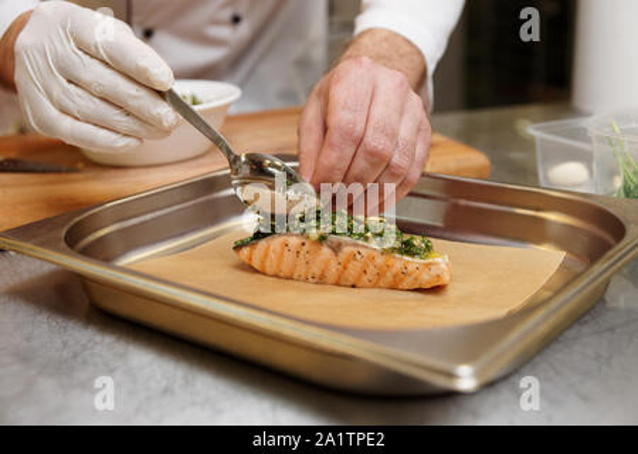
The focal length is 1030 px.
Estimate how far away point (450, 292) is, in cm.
67.7
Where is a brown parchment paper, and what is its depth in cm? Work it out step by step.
Position in the image: (372, 308)
Edges: (129, 266), (538, 287)
Span in the image = √((538 − 129)² + (287 − 266)²) = 410 px
Actual span ≈ 26.8 cm
Depth = focal length × actual span ÷ span in the image = 1030 × 26.8 ÷ 410 = 67.3 cm
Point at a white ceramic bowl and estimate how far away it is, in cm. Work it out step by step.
Position in the image: (182, 134)
Edges: (99, 163), (238, 88)
Span in the image = √((238 − 99)² + (163 − 88)²) = 158 px
Actual span ≈ 13.7 cm
Depth = focal length × actual span ÷ span in the image = 1030 × 13.7 ÷ 158 = 89.3 cm
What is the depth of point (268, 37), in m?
1.127
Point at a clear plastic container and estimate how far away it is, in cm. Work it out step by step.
Position in the image: (564, 155)
Edges: (552, 122), (579, 190)
Span in the image = √((579 − 552)² + (190 − 122)²) = 73 px
Actual span ≈ 6.1 cm
Depth = focal length × actual span ÷ span in the image = 1030 × 6.1 ÷ 73 = 86.1 cm
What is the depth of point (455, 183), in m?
0.777
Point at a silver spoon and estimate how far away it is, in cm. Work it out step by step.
Position in the image: (236, 162)
Edges: (160, 94), (287, 186)
Span in the image = √((287 − 160)² + (186 − 94)²) = 157 px
Actual span ≈ 10.9 cm
Depth = focal length × actual span ÷ span in the image = 1030 × 10.9 ÷ 157 = 71.5 cm
